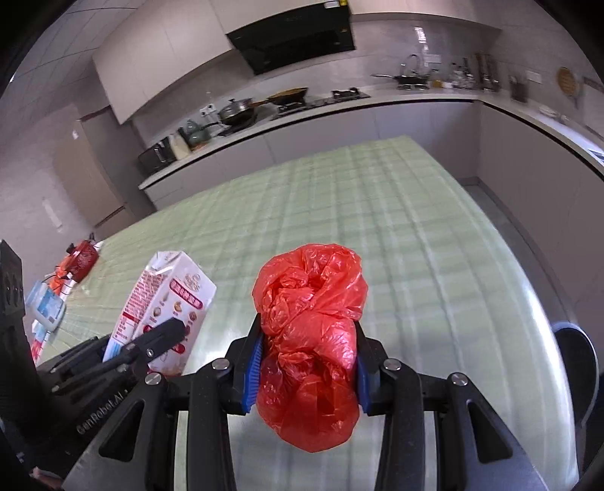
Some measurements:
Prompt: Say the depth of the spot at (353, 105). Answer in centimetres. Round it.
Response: Maybe 123 centimetres.

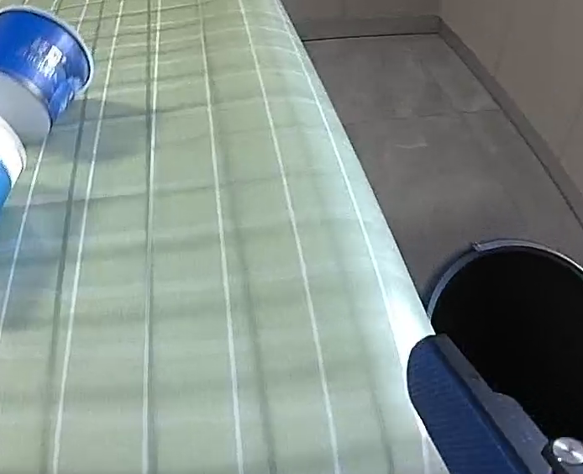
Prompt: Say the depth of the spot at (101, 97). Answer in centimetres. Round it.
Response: Maybe 32 centimetres.

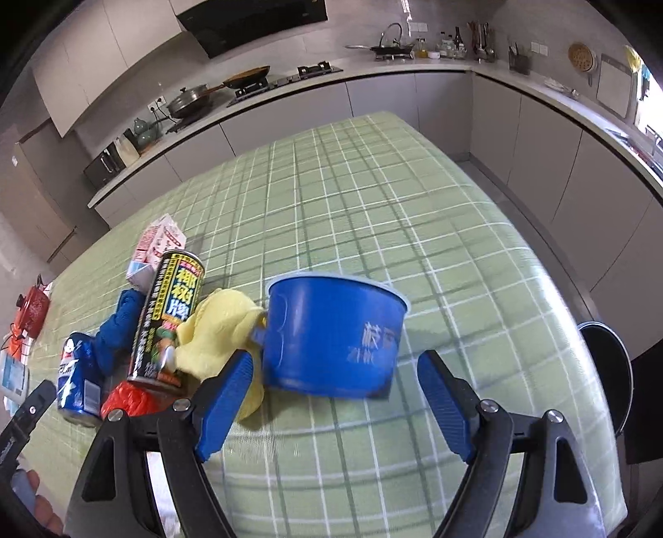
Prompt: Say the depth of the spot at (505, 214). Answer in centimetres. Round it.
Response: Maybe 124 centimetres.

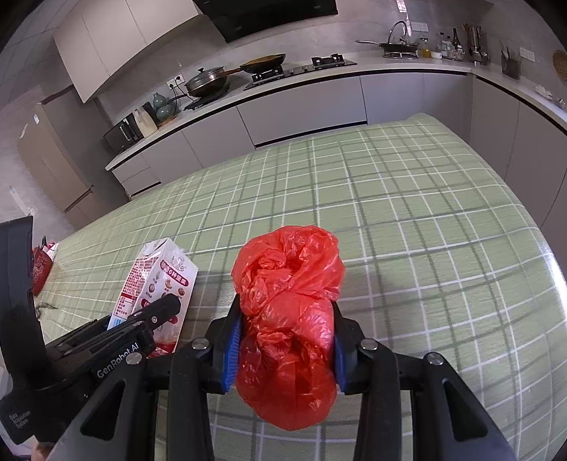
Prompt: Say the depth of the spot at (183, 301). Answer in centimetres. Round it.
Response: Maybe 18 centimetres.

